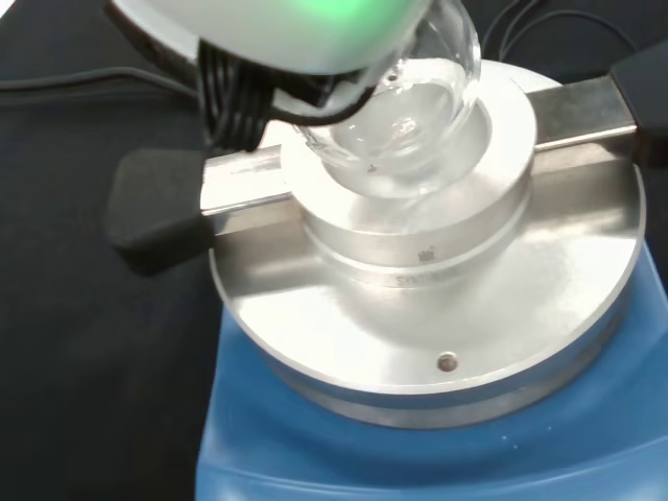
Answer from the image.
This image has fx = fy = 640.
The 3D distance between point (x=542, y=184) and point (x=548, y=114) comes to 0.023m.
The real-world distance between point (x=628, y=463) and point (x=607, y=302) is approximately 0.045m.
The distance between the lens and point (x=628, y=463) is 0.178m.
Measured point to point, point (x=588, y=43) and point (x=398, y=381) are 0.285m apart.
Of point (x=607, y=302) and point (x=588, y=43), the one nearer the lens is point (x=607, y=302).
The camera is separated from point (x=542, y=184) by 0.203m.
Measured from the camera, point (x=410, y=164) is 0.173m away.
